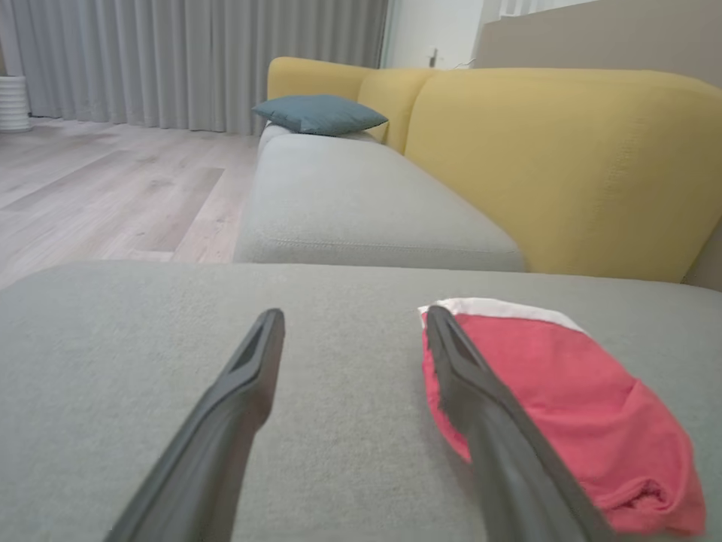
I'd like the distance from the camera to the spot at column 474, row 375. (Unit: cm) Approx. 7.7 cm.
Compute the depth of the spot at column 312, row 336 in camera coordinates. (Unit: cm) Approx. 32.2 cm.
From the viewpoint of this shot, is the spot at column 556, row 412 under 12 cm away? No.
